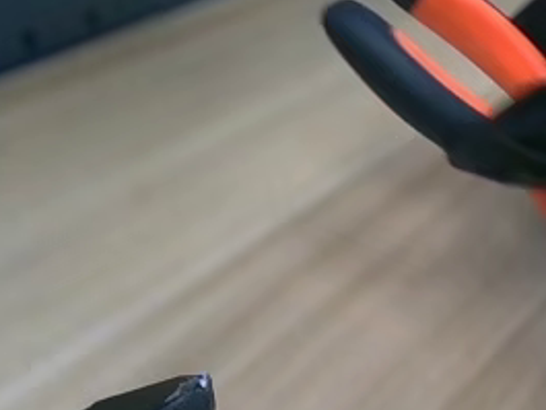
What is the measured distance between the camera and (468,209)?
0.903 feet

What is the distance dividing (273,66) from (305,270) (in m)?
0.095

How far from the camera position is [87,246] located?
24.5 cm

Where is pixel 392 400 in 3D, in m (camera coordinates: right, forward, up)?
(0.033, 0.220, -0.054)

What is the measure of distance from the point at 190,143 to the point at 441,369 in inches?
4.39

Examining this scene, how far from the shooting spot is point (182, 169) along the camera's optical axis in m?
0.271

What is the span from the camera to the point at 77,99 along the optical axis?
28.4 cm

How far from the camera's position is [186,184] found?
0.876 feet

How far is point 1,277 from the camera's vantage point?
0.768 ft

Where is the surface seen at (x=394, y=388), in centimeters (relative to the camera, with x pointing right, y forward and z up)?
(3.4, 22.3, -5.1)

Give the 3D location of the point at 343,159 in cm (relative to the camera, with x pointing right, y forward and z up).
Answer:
(2.4, 28.4, 1.5)

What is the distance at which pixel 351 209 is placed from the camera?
269 millimetres

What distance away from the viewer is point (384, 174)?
0.926ft

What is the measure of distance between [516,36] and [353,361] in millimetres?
101

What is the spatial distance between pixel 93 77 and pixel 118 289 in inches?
3.43

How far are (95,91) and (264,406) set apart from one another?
0.417ft

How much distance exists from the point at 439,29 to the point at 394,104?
0.101ft

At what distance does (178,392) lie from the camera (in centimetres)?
9.8
